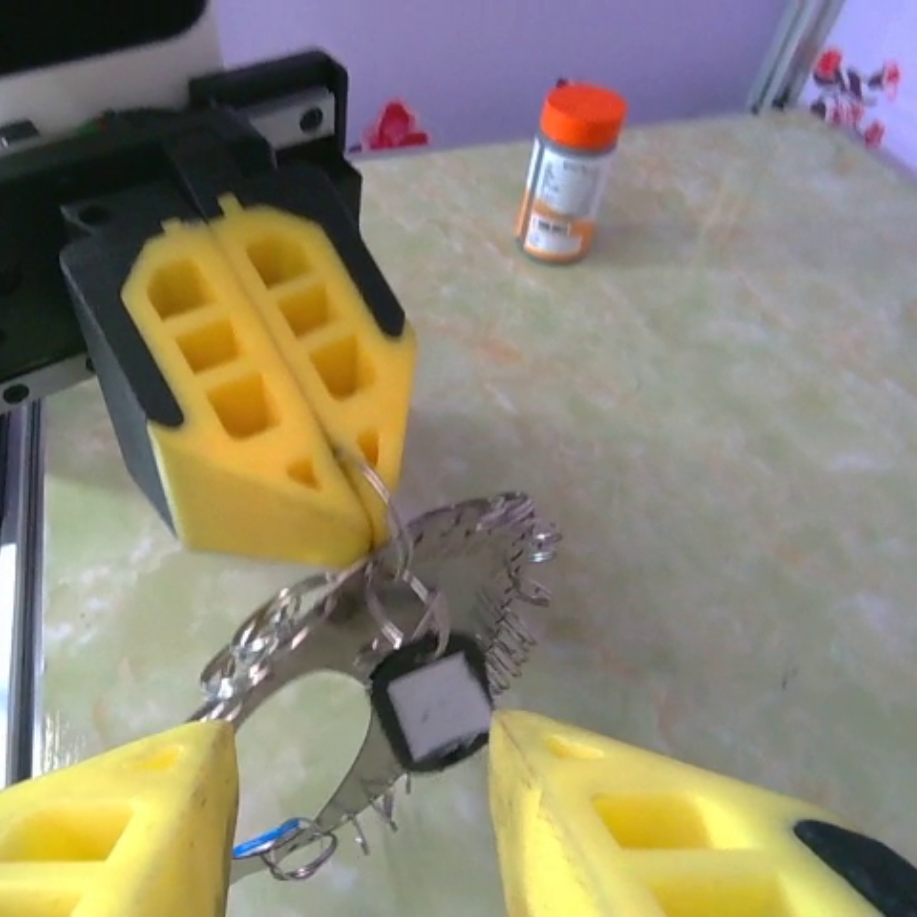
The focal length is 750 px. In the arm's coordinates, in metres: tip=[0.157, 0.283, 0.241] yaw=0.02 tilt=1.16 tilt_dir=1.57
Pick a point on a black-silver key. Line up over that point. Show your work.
Black-silver key: at (432, 707)
Where the gripper would land: below the picture
Error right in the picture ~ 0.012 m
Error up in the picture ~ 0.017 m
Picture right, in the arm's axes = (cos(yaw), sin(yaw)) = (cos(0.02), sin(0.02)) = (1.000, 0.020)
Picture up, in the arm's axes = (-sin(yaw), cos(yaw)) = (-0.020, 1.000)
Move = error right * picture right + error up * picture up = 0.012 * (1.000, 0.020) + 0.017 * (-0.020, 1.000) = (0.012, 0.017) m
Goal = tip + move = (0.157, 0.283) + (0.012, 0.017) = (0.169, 0.300) m
Length of the move = sqrt(0.012**2 + 0.017**2) = 0.021 m
Lined up already (within 0.02 m)? 0.021 >= 0.02, so no
